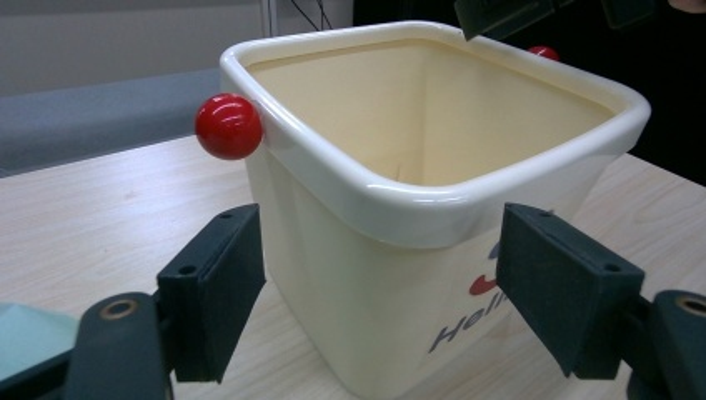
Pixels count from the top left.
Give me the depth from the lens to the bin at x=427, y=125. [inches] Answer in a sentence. The distance between the lens and the bin at x=427, y=125 is 11.0 in.
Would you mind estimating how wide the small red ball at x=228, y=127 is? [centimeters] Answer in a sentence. To fit around the small red ball at x=228, y=127, the fingers should spread 2.4 cm.
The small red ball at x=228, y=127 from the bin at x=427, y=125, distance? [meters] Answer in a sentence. The bin at x=427, y=125 lies at a distance from the small red ball at x=228, y=127 of about 0.178 m.
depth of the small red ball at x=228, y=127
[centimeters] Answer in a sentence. The distance from the camera to the small red ball at x=228, y=127 is 13.8 cm.
